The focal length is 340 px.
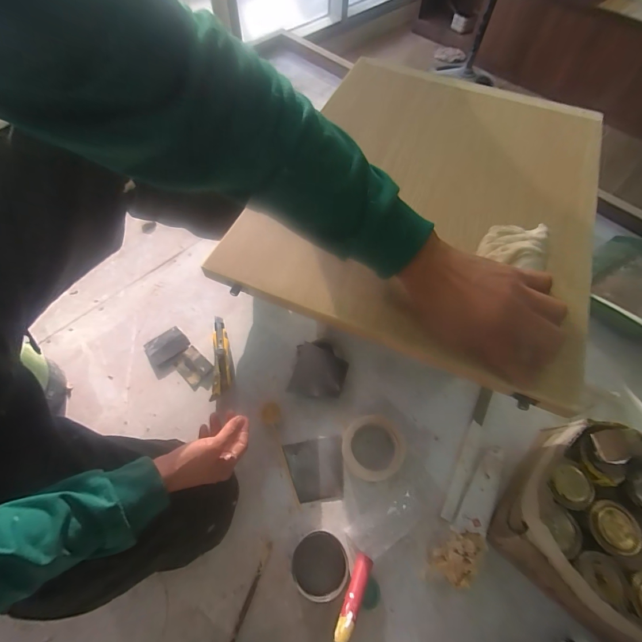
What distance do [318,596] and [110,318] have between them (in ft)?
2.17

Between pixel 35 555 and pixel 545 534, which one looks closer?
pixel 35 555

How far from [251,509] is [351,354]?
0.34 metres

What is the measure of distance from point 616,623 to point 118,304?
0.99m

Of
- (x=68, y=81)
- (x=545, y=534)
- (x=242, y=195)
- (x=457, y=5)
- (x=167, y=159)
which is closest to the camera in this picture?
(x=68, y=81)

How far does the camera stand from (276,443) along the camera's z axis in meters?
0.63

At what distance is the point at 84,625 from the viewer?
50.7cm

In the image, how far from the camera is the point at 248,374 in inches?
27.26

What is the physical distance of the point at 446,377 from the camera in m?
0.70

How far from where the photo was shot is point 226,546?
559 millimetres

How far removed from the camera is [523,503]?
536 millimetres

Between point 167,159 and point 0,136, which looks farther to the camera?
point 0,136

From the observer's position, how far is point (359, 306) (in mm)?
364

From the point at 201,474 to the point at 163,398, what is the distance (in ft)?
0.91

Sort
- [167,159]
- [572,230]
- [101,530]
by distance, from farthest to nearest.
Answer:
1. [572,230]
2. [101,530]
3. [167,159]

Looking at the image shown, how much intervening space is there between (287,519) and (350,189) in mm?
535

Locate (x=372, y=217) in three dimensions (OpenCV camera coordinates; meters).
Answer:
(0.043, -0.087, 0.289)

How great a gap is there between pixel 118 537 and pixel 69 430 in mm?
172

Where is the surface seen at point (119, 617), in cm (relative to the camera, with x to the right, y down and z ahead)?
(-30.2, 44.4, 51.6)

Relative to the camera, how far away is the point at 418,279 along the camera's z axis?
30.3cm

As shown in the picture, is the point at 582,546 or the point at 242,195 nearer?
the point at 242,195

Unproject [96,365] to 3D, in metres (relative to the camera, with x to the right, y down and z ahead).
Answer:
(-0.446, 0.088, 0.686)

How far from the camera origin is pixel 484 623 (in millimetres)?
506
